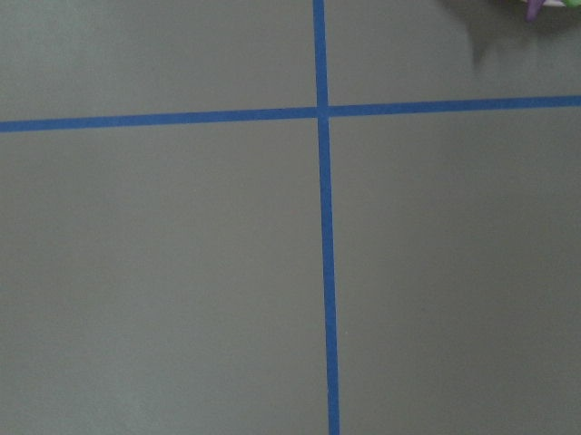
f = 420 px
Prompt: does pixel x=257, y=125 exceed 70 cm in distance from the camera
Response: no

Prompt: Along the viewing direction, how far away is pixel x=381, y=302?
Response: 38.7 cm

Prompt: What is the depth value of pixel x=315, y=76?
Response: 38.5 cm

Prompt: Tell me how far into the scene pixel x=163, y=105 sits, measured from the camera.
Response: 38.7 cm

